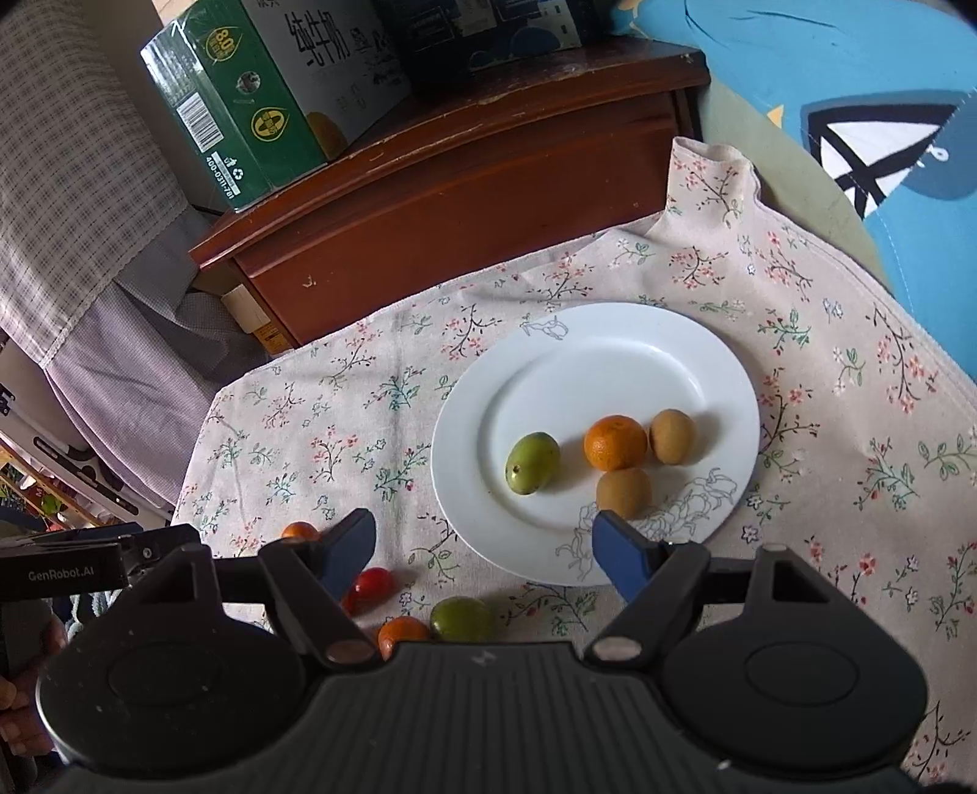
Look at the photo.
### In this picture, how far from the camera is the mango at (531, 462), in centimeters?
25.1 cm

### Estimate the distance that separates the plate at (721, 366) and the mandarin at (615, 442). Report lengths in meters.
0.095 m

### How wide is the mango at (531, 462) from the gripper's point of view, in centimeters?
3.7 cm

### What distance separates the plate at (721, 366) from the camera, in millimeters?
257 mm

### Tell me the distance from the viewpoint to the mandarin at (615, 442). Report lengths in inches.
9.2 in

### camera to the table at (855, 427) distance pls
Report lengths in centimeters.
20.2 cm

